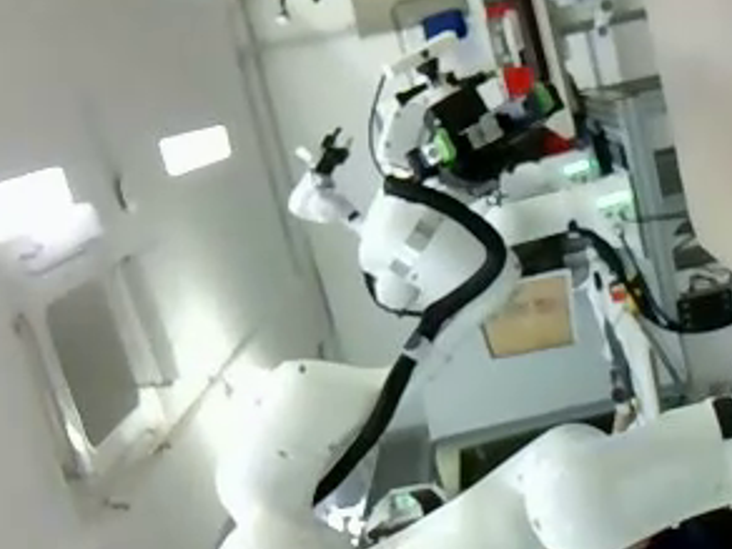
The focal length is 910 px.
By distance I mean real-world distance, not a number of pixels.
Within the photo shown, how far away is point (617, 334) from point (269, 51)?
3.64 metres

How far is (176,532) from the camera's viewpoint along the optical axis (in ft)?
11.53

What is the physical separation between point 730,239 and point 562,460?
0.879 ft

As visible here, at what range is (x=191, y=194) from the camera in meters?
4.58

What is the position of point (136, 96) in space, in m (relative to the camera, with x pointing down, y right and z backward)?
(-0.831, -1.094, -4.180)

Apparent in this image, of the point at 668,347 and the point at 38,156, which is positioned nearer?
the point at 668,347

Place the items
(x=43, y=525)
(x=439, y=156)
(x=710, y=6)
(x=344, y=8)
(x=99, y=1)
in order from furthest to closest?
(x=344, y=8)
(x=99, y=1)
(x=43, y=525)
(x=439, y=156)
(x=710, y=6)

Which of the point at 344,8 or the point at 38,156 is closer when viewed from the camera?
the point at 38,156

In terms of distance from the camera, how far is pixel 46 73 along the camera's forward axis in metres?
3.38

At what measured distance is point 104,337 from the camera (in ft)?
11.14

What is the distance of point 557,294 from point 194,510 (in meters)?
1.75

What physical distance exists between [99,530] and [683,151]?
8.546 feet

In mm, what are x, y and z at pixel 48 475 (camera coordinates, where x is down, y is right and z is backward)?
(629, -1038, -2794)

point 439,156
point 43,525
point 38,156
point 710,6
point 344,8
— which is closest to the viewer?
point 710,6

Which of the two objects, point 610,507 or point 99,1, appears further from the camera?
point 99,1

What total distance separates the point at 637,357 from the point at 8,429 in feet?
6.21

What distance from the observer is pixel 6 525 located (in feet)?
8.23

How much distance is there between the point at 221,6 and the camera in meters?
5.49

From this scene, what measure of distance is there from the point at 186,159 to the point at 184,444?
1535 millimetres

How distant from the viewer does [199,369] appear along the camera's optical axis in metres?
4.18

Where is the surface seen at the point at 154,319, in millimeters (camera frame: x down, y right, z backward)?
(187, -912, -3853)

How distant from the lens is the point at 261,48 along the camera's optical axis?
5655mm

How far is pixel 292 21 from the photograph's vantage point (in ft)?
18.39
